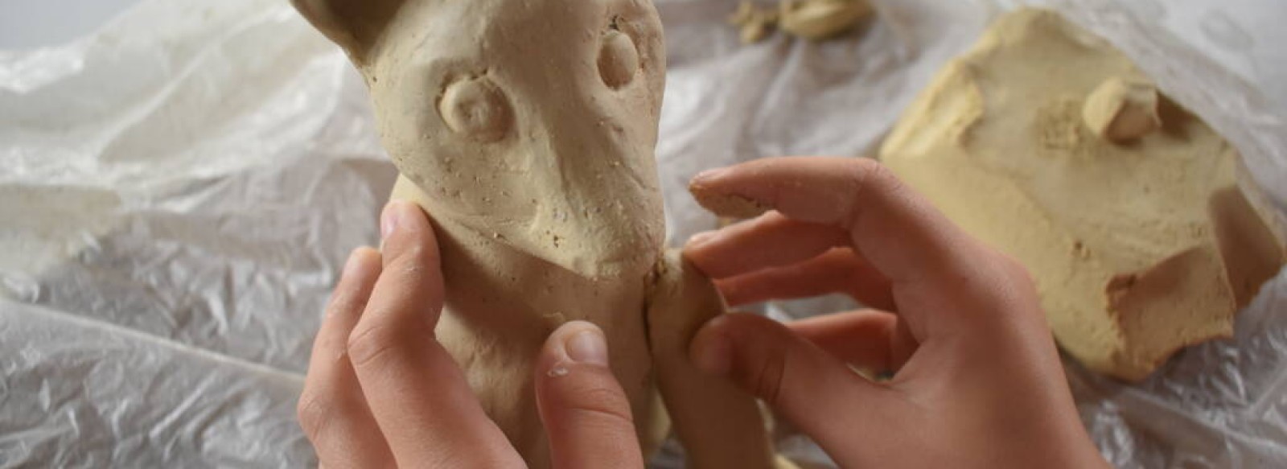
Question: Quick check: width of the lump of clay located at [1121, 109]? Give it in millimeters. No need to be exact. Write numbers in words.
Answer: twenty-two millimetres

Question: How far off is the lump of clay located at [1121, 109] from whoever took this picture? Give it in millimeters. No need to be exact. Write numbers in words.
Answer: three hundred eighty-eight millimetres

